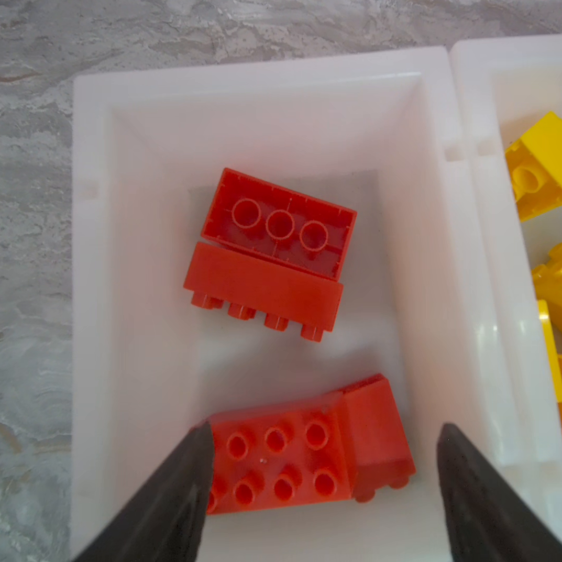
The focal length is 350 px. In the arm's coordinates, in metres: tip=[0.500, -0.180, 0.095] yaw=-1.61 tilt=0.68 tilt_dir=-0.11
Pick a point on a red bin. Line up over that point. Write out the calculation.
Red bin: at (98, 261)
Going straight down, the gripper lands at: (315, 402)
Offset right in the picture ≈ -0.064 m
Offset up in the picture ≈ 0.047 m
Picture right, in the arm's axes = (cos(yaw), sin(yaw)) = (cos(-1.61), sin(-1.61)) = (-0.039, -0.999)
Picture up, in the arm's axes = (-sin(yaw), cos(yaw)) = (0.999, -0.039)
Move = offset right × picture right + offset up × picture up = -0.064 × (-0.039, -0.999) + 0.047 × (0.999, -0.039) = (0.049, 0.062) m
Target = tip + move = (0.500, -0.180) + (0.049, 0.062) = (0.549, -0.118) m
Length of the move = √(0.049² + 0.062²) = 0.079 m
Lined up before the move (within 0.02 m)? 0.079 ≥ 0.02, so no
